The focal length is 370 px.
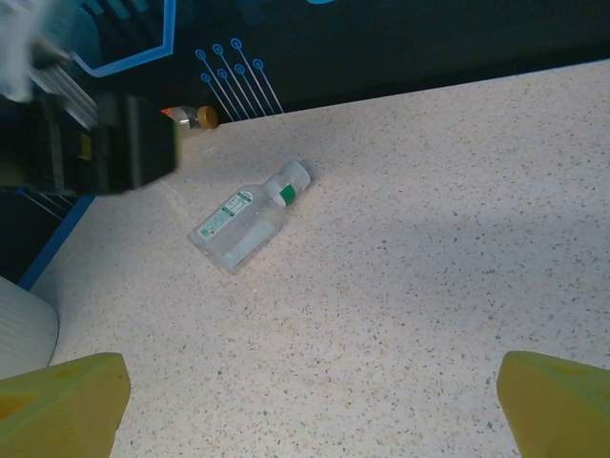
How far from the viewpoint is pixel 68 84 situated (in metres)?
0.73

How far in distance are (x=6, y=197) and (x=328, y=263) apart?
2.060 feet

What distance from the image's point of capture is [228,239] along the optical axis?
422 mm

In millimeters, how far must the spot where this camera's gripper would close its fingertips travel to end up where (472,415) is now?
245

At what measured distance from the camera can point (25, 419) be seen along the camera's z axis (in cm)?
6.2

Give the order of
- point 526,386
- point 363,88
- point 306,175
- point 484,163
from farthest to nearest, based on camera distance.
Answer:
point 363,88 > point 306,175 > point 484,163 > point 526,386

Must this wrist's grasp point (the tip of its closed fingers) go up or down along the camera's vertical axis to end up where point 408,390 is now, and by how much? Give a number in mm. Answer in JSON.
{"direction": "down", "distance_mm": 96}

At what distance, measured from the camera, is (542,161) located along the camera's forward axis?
1.240 ft

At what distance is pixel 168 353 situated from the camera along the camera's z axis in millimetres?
430

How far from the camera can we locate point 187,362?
0.41 m

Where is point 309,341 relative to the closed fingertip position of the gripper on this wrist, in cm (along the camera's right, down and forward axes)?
(0.1, 7.2, 27.6)

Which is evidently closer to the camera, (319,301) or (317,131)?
(319,301)

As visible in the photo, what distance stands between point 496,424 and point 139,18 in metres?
0.69

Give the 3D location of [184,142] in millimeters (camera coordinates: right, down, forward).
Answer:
(-234, -173, 713)

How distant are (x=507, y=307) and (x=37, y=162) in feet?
1.19

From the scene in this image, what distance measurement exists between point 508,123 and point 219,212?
0.35 m

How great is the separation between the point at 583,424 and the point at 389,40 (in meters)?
0.52

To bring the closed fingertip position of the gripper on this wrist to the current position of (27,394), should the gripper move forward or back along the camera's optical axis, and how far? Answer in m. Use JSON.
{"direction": "back", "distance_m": 0.023}

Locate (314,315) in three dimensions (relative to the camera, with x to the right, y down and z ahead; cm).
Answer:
(0.8, 8.5, 38.3)

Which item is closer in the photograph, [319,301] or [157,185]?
[319,301]

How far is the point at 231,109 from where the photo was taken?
68.0cm

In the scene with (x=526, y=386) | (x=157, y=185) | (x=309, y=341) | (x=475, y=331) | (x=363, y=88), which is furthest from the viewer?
(x=157, y=185)

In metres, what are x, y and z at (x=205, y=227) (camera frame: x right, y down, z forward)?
(-0.118, -0.006, 0.435)

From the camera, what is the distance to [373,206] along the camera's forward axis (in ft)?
1.43

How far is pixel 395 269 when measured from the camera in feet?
1.23

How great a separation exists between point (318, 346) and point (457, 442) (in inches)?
5.50

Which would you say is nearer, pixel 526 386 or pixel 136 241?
pixel 526 386
